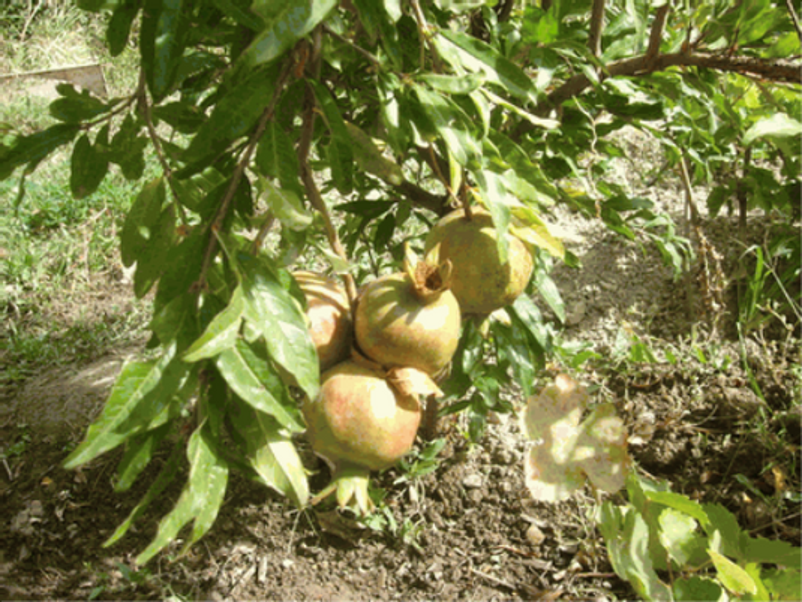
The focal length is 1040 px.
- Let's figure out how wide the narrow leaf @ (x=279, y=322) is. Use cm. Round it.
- 3 cm.
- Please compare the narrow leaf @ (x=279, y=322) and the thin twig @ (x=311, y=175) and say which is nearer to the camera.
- The narrow leaf.
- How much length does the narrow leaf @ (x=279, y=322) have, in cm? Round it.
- 10 cm.
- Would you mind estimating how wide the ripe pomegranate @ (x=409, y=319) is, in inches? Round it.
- 3 in.
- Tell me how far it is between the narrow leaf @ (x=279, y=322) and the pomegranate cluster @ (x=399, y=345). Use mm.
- 105 mm.
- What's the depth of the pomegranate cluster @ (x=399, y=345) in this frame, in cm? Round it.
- 75 cm.
